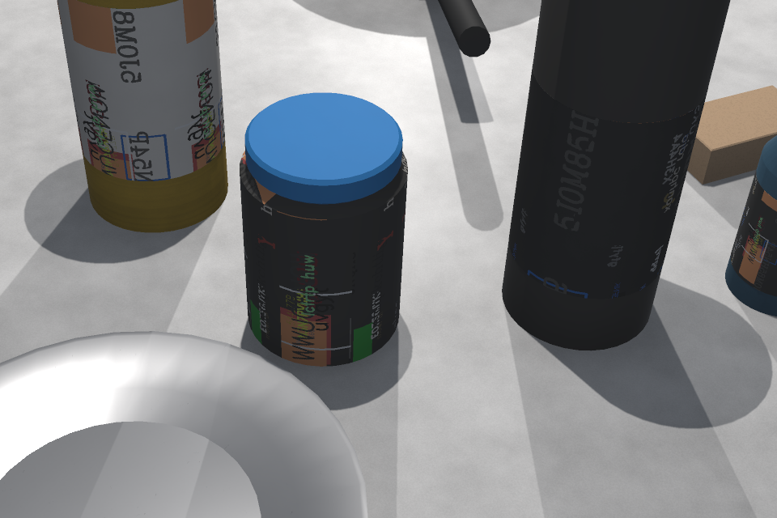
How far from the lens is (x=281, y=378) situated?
0.613m

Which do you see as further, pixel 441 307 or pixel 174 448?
pixel 441 307

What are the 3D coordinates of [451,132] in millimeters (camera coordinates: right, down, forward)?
(44, -88, 818)

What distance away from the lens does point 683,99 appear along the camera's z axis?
1.835 ft

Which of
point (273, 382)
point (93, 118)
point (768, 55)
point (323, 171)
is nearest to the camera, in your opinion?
point (323, 171)

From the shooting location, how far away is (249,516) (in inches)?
22.21

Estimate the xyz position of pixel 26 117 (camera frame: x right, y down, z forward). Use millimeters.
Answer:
(-250, -98, 812)

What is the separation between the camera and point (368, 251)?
59.3 cm

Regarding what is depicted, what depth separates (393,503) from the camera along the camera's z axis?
1.898ft

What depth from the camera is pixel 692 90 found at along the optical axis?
1.836 ft

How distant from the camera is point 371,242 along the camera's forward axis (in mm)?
590

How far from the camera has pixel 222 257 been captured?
71.0cm

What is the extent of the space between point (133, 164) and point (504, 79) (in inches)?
12.10

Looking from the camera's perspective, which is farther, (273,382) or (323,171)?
(273,382)

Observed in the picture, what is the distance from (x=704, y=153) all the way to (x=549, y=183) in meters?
0.212

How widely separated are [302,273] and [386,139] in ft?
0.261

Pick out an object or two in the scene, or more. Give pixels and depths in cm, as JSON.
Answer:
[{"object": "jar", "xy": [323, 227], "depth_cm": 57.3}]

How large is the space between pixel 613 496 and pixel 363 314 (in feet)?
0.516
